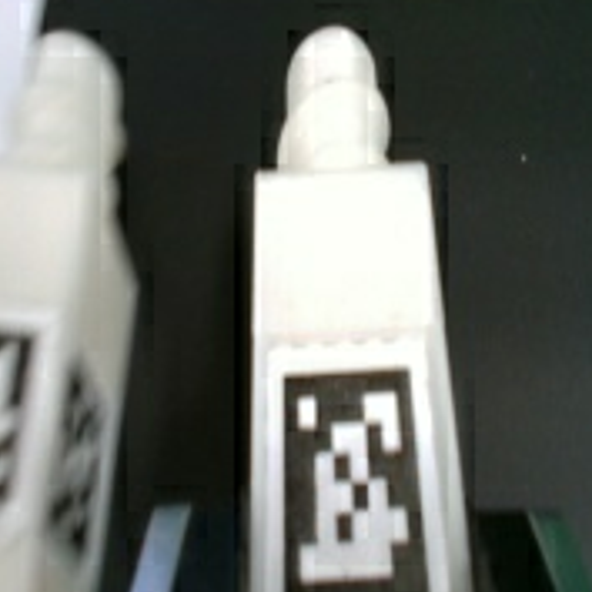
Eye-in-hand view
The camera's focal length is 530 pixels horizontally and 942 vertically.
Has the surface at <65, 199> got more than 180 millimetres of space between it and the camera? True or false? -> False.
Has the surface at <466, 459> got more than 200 millimetres of space between it and the camera? True or false? -> False.
Has the surface at <215, 192> got more than 300 millimetres of space between it and the camera? True or false? -> False.
Has the surface at <88, 95> got more than 70 millimetres of space between it and the camera? True or false? -> True.
